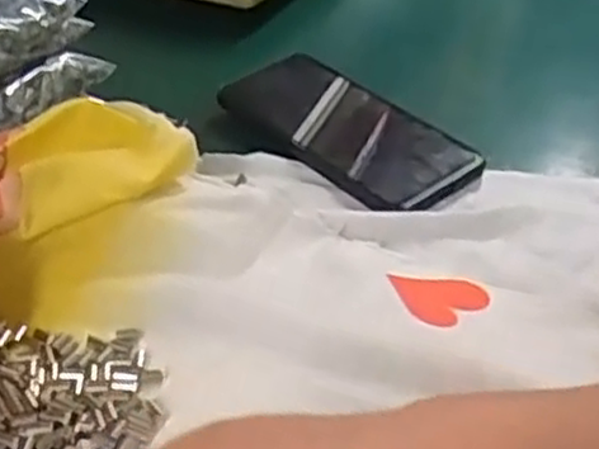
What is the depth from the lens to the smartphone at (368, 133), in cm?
55.7
